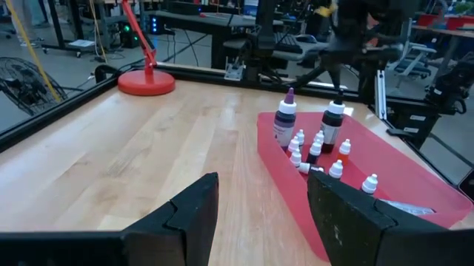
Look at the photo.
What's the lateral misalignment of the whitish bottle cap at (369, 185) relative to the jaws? Just about 15.0 cm right.
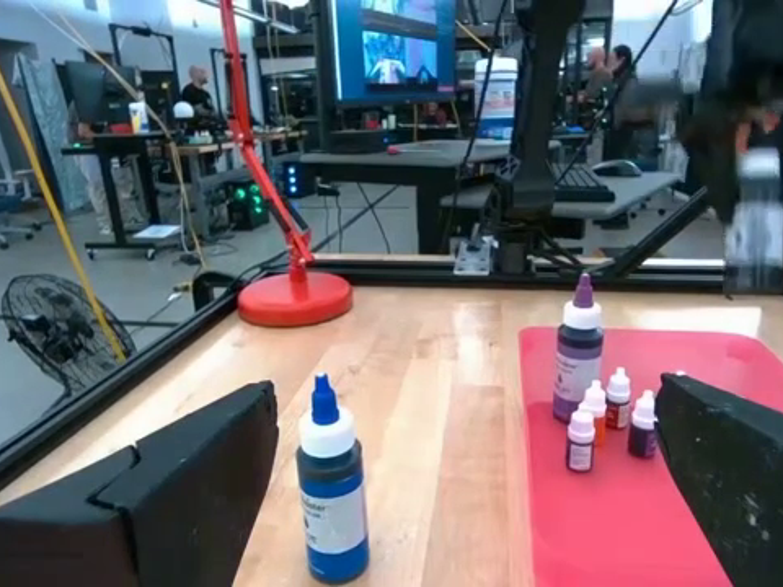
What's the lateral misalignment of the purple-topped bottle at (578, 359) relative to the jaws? Just about 11.6 cm right.
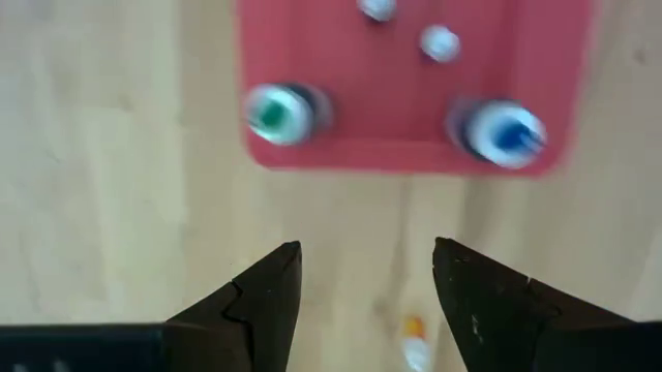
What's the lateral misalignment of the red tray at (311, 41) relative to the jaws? Just about 2.7 cm left.
